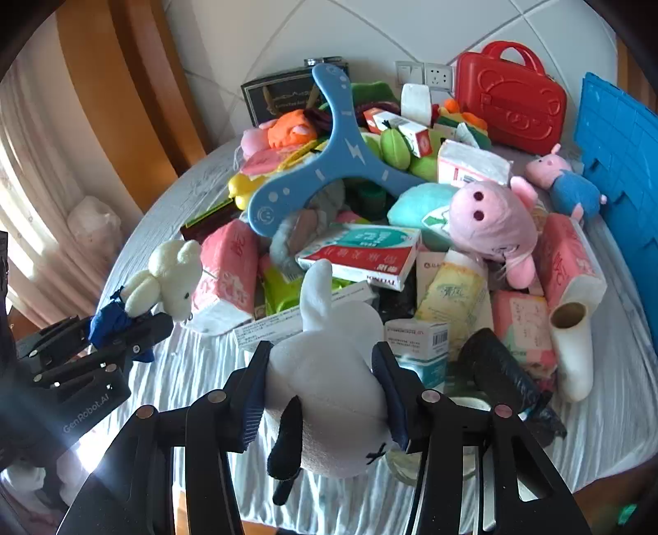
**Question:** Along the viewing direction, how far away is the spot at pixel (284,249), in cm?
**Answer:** 24.6 cm.

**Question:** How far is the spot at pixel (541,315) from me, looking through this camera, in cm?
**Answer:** 17.8 cm.

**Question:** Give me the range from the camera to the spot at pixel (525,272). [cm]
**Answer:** 17.9 cm.

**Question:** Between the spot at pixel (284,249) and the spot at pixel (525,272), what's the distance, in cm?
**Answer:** 23.4 cm.

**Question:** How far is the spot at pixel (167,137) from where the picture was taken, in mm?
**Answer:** 605 mm.

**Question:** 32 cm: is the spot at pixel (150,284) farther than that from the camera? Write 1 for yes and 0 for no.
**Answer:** 0

